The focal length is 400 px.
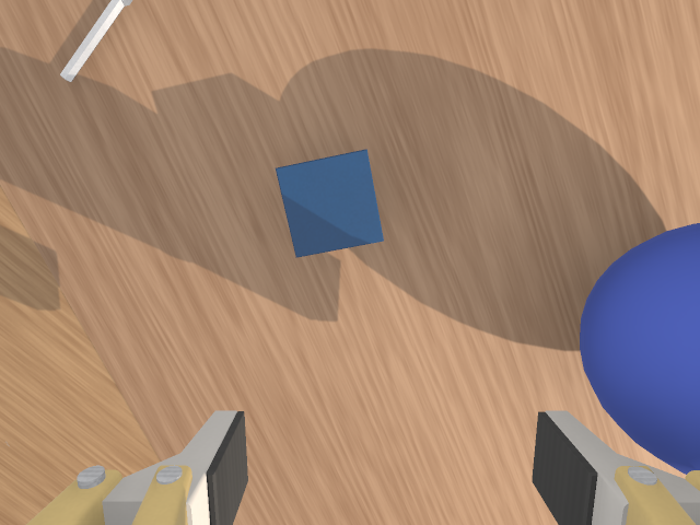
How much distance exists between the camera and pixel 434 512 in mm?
157

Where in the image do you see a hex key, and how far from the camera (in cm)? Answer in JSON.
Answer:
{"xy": [93, 38], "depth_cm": 12.1}

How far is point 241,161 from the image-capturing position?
0.130 m

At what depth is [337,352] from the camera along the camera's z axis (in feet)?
0.470

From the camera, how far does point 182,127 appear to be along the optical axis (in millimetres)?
128

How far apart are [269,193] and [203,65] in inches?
1.70

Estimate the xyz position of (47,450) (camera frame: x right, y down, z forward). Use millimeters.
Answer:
(-119, 74, 157)

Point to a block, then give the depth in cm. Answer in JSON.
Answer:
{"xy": [330, 203], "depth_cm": 10.7}

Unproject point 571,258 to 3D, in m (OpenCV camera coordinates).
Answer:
(0.073, -0.001, 0.133)

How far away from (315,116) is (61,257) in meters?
0.100

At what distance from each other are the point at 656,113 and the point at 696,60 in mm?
17

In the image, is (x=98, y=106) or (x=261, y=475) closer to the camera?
(x=98, y=106)

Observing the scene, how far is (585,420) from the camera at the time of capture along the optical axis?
0.478ft

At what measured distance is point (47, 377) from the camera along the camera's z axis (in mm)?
150

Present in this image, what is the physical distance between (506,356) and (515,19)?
4.22 inches

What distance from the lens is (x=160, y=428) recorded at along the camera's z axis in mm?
153

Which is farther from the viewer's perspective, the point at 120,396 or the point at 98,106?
the point at 120,396

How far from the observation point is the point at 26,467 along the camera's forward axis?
160 mm
